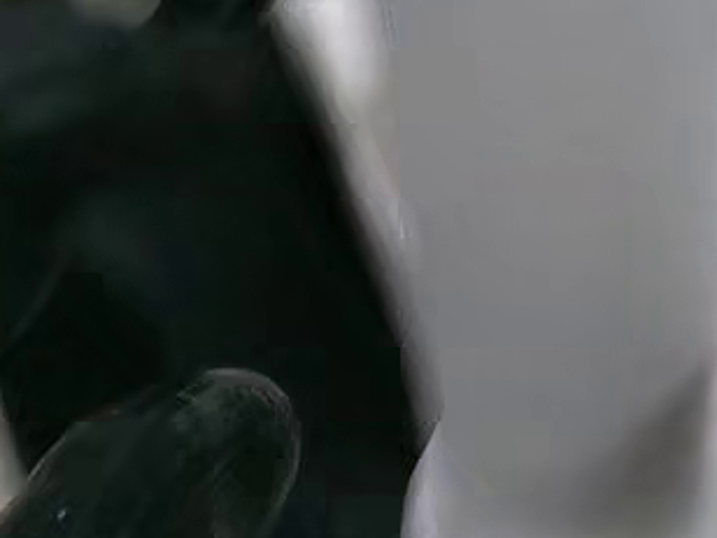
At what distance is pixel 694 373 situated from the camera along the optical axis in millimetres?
93

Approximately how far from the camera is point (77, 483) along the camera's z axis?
0.233ft

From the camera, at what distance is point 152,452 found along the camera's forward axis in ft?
0.245

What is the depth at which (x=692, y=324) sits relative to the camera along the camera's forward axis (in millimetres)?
88

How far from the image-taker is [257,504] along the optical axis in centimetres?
9.2

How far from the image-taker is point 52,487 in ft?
0.236

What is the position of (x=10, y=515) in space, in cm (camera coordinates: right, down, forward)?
(-2.5, 1.8, 7.2)

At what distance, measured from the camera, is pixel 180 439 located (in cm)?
7.8

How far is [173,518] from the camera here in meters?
0.072

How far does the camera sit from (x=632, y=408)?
0.091 m
